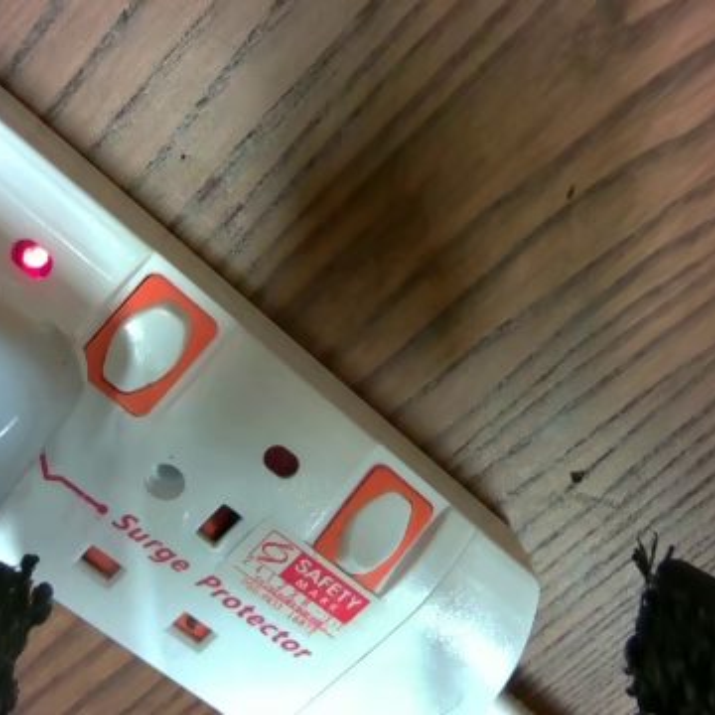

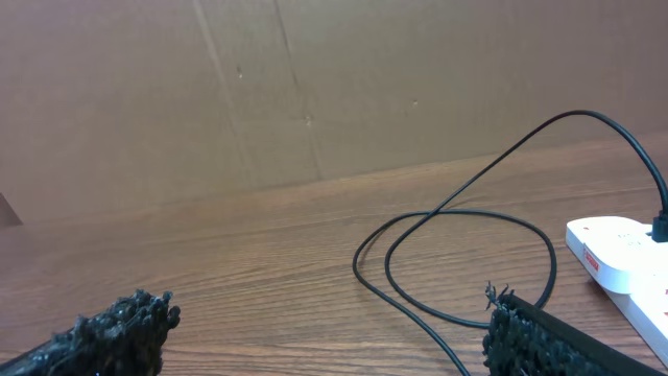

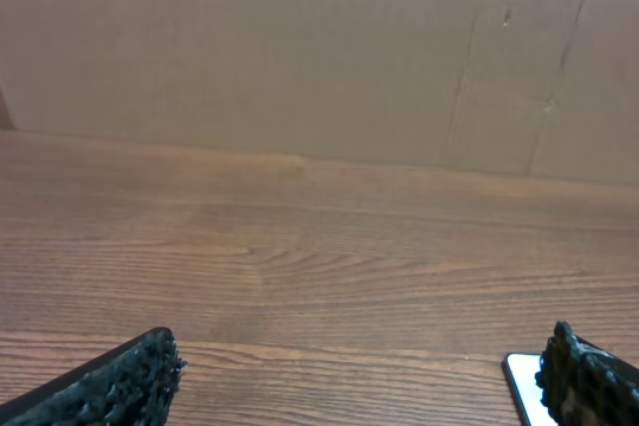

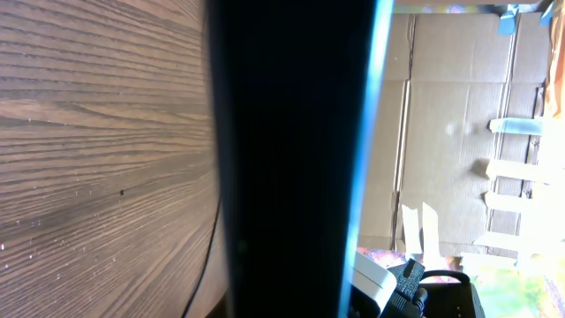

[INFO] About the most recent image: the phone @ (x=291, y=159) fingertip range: 5.0cm
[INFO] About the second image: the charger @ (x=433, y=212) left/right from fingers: right: 13.7cm
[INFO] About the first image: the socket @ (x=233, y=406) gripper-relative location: left: 1.8cm, up: 1.5cm, forward: 2.9cm
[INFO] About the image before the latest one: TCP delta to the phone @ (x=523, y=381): right: 11.7cm, down: 16.5cm, forward: 13.0cm
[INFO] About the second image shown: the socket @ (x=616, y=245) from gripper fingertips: 28.3cm
